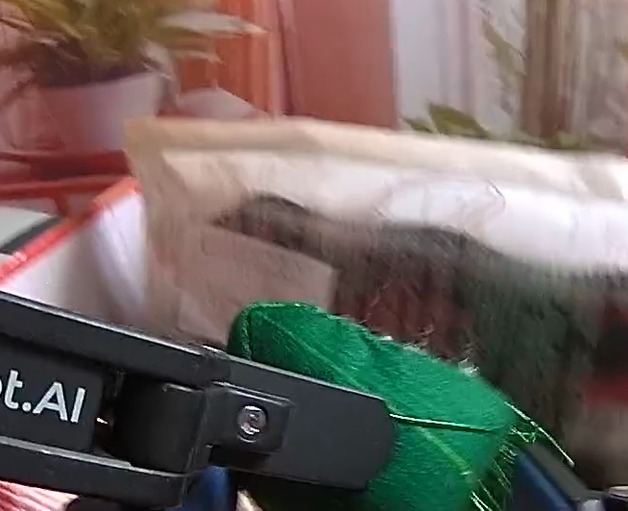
Looking at this photo, what's the depth of the backdrop near x=27, y=2?
About 715 millimetres
What depth would a depth sensor at the camera report for point x=556, y=195?
About 236 millimetres
Can you tell how far point x=232, y=12 is from the camera?
About 740 millimetres
please estimate depth for point x=255, y=327
About 156 millimetres
How far is point x=477, y=119 from where the picture was taken?
About 807 millimetres
How far apart, point to point, are point x=556, y=195 and the backdrop near x=27, y=2?
About 677 millimetres
Which is further into the scene, point x=316, y=472 or point x=452, y=427?
Point x=452, y=427
How far is point x=602, y=242 from where the picture was taken?
About 231 millimetres
